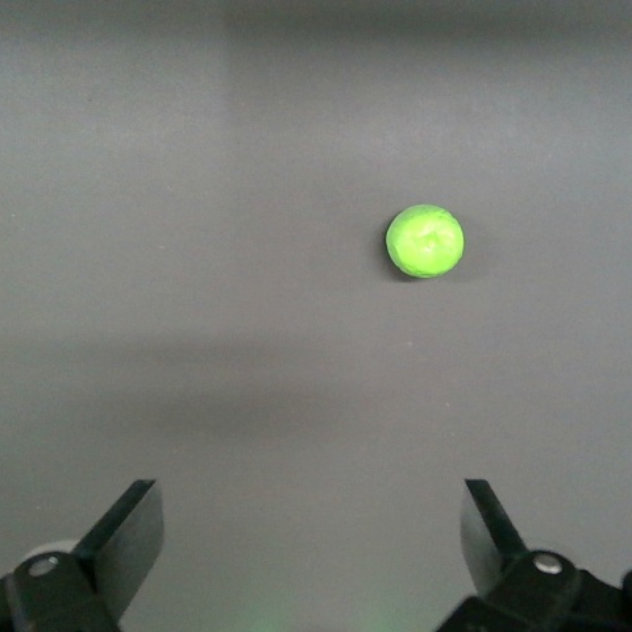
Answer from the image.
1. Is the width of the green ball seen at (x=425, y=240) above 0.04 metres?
yep
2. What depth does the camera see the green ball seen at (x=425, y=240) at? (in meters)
0.480 metres
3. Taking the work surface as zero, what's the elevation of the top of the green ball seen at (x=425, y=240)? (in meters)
0.062 metres
